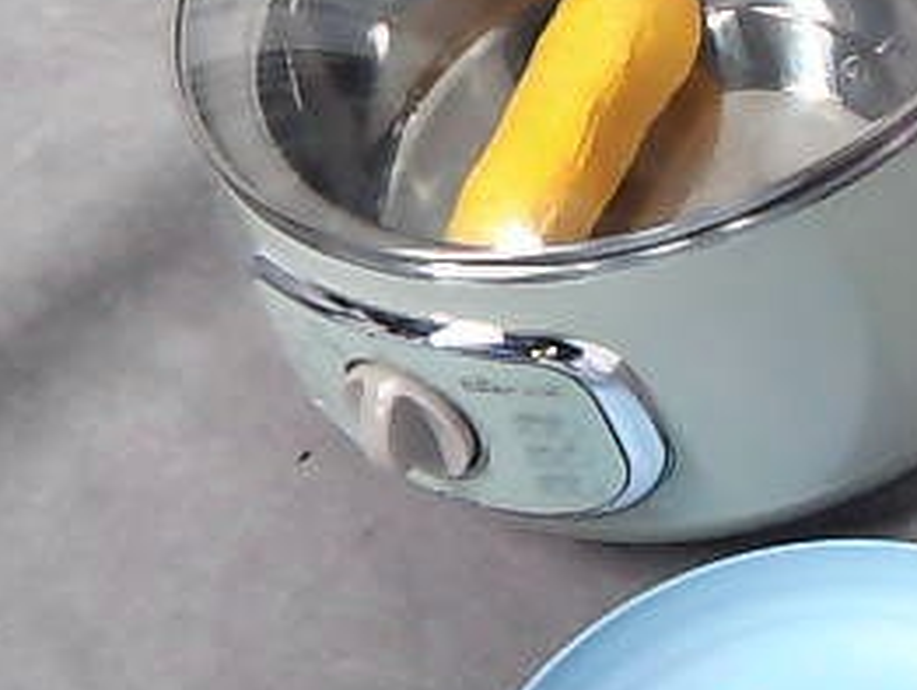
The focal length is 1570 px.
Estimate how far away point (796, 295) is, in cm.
35.3
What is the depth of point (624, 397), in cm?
36.7
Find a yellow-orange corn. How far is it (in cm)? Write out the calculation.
Position in the image: (579, 96)
Opposite edges: (519, 81), (646, 147)
Span in pixels = sqrt((646 - 519)**2 + (147 - 81)**2) = 143 px
True span ~ 4.2 cm
Depth = focal length * true span / span in pixels = 1570 * 4.2 / 143 = 46.1 cm
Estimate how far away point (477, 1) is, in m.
0.495
